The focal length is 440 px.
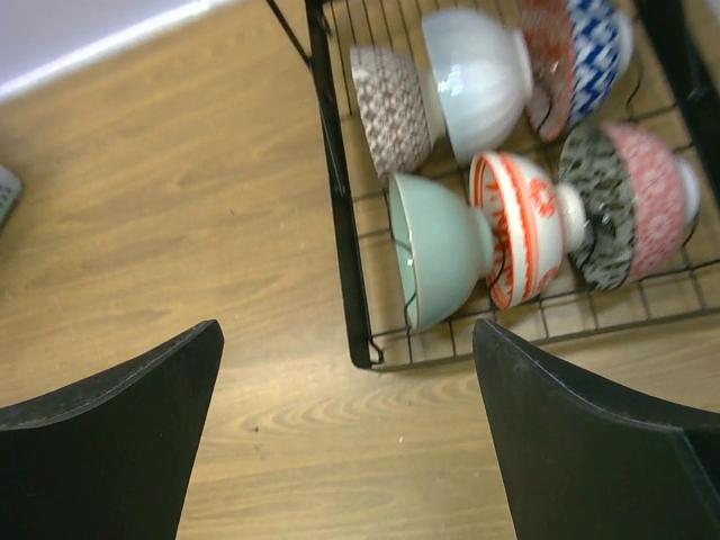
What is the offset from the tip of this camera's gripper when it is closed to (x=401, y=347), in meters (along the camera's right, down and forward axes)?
(0.039, 0.046, 0.238)

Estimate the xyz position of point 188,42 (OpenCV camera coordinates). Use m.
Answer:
(-0.226, -0.298, 0.566)

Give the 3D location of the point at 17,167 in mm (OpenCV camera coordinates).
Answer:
(-485, -148, 612)

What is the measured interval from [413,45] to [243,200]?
24.3 centimetres

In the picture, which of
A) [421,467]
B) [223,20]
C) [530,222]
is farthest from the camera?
[223,20]

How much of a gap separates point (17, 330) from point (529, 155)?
0.616 metres

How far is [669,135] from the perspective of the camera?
0.361 meters

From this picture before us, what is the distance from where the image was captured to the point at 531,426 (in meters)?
0.098

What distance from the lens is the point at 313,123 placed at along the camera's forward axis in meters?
0.475

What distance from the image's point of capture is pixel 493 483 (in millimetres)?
341

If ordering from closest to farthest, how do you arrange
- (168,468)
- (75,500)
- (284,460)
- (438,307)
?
(75,500) < (168,468) < (438,307) < (284,460)

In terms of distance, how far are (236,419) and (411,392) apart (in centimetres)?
17.1

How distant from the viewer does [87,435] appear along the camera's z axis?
77 millimetres

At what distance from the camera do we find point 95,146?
1.878ft

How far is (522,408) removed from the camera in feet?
0.339

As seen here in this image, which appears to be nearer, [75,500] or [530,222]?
[75,500]

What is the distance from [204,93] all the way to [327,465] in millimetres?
446

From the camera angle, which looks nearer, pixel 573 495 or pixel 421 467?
pixel 573 495

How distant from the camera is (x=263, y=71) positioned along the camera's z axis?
1.688ft

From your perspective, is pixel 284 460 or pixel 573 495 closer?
pixel 573 495

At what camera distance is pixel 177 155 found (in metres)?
0.524

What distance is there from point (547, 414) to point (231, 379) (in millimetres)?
388

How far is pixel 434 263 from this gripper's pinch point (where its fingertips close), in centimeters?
14.2

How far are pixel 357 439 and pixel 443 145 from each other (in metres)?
0.277

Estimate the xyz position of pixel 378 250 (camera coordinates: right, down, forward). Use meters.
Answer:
(0.015, -0.021, 0.417)

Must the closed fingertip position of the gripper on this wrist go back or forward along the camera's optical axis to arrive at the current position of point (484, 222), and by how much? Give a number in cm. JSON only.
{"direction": "forward", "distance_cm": 15.8}

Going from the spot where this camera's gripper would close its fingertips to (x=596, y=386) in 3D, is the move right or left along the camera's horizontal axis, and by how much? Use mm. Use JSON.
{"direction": "right", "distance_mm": 53}
